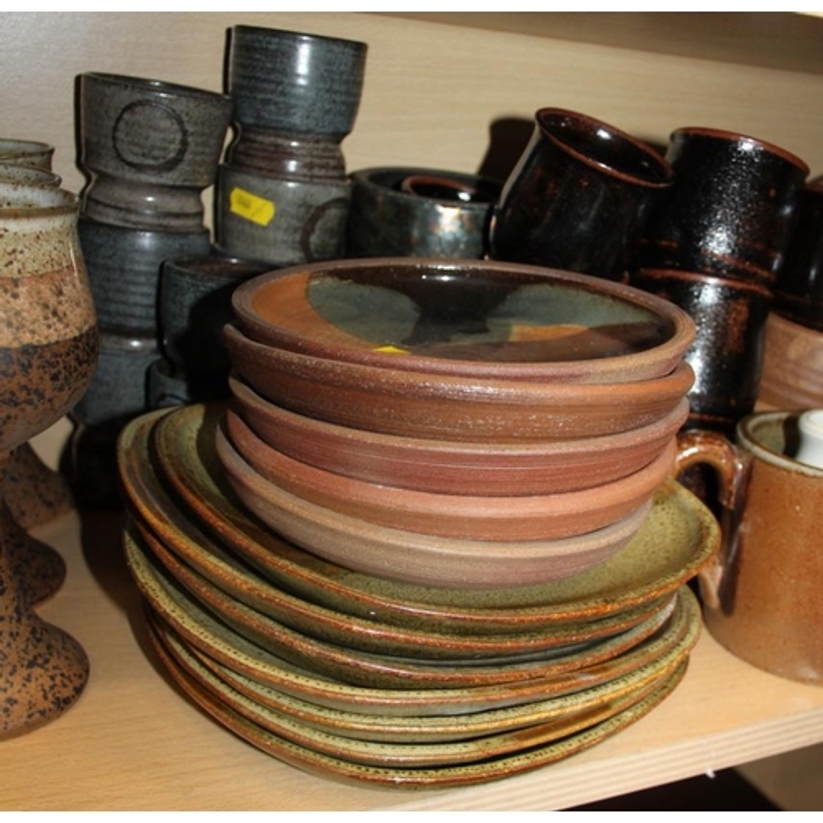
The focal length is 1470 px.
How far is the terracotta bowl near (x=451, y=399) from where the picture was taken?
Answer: Depth: 22.1 in.
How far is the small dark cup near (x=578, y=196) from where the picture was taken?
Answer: Depth: 30.2 in.
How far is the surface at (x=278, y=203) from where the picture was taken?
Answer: Depth: 32.4 in.
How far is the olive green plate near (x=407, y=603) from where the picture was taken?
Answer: Depth: 23.4 in.
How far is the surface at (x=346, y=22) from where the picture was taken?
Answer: Depth: 34.4 in.
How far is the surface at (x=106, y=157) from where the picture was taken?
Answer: Depth: 30.8 in.
